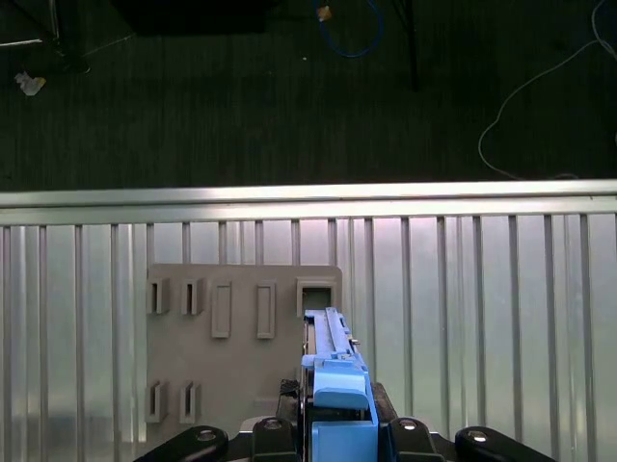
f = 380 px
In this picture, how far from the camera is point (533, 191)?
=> 41.5 cm
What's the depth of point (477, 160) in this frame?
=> 124.0 cm
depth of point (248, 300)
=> 40.2 cm
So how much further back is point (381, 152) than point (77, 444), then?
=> 82.6 cm
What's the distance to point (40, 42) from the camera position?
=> 109.4 cm
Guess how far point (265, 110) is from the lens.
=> 123.6 cm
